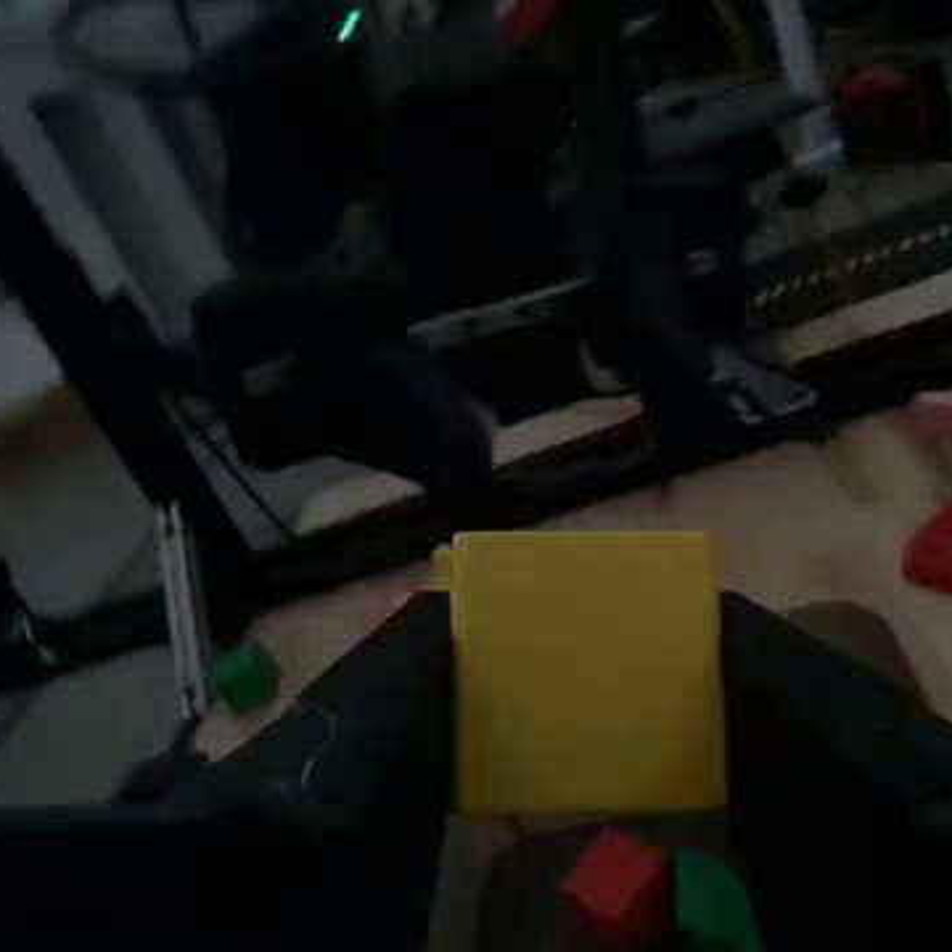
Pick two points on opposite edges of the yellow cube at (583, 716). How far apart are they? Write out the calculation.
Physical size ≈ 3.0 cm
Edge pixels: (576, 533), (588, 816)
Apparent size = sqrt((588 - 576)^2 + (816 - 533)^2) = 283 px
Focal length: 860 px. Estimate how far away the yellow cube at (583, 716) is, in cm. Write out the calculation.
Distance = focal length * physical size / apparent size = 860 * 3.0 / 283 = 9.1 cm
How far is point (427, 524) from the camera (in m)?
0.64
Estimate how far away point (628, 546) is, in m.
0.10
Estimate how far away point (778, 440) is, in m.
0.58
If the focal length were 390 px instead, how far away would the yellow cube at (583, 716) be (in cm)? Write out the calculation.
Distance = focal length * physical size / apparent size = 390 * 3.0 / 283 = 4.1 cm
